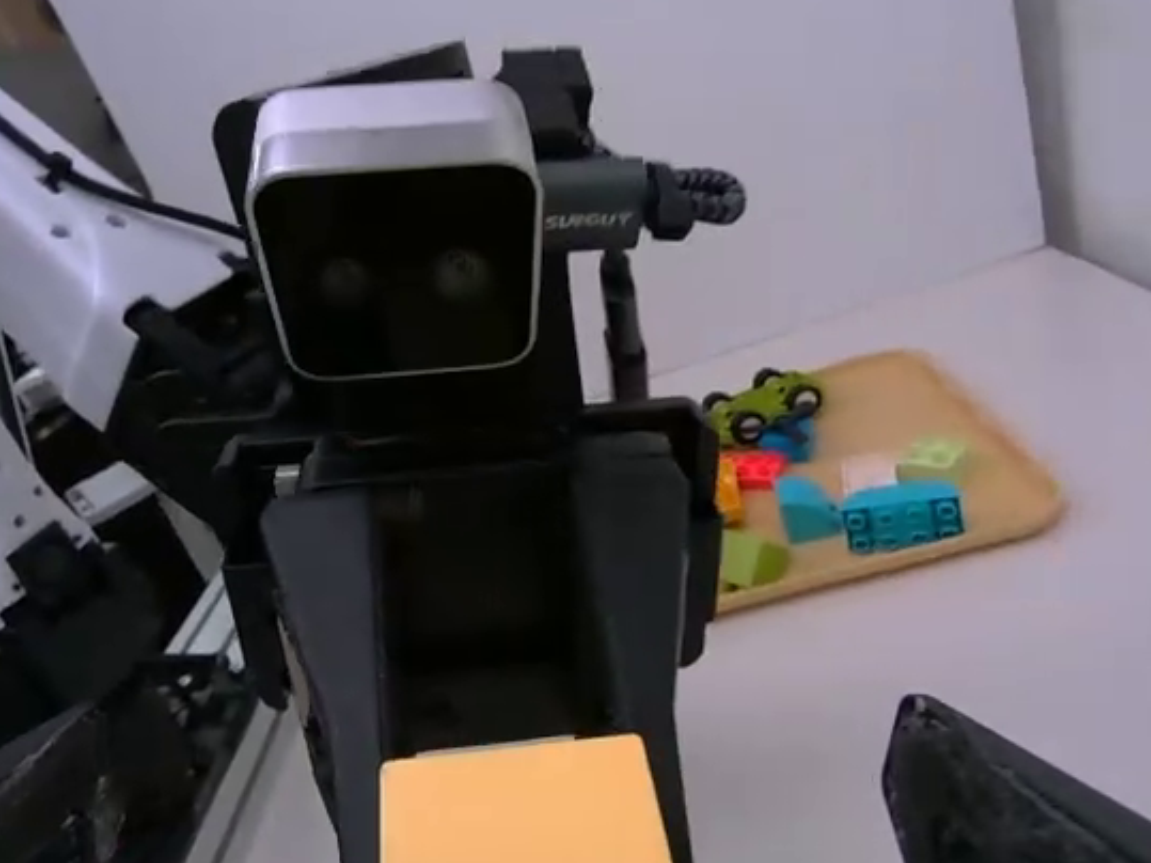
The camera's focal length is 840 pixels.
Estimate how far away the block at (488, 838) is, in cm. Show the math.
Real span ≈ 3.0 cm
Edges: (381, 838), (667, 838)
Apparent span = 667 − 381 = 286 px
Distance from the camera = focal length × real span / apparent span = 840 × 3.0 / 286 = 8.8 cm
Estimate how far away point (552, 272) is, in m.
0.153
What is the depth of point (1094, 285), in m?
0.678
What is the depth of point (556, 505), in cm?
15.9
